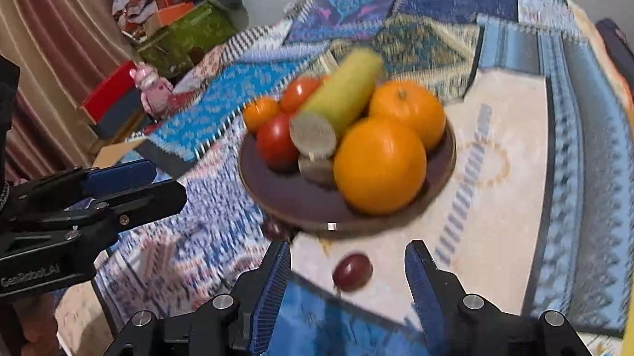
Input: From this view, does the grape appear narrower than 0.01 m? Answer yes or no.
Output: no
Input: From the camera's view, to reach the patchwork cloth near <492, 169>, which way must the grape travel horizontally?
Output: right
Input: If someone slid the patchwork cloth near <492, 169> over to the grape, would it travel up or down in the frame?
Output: down
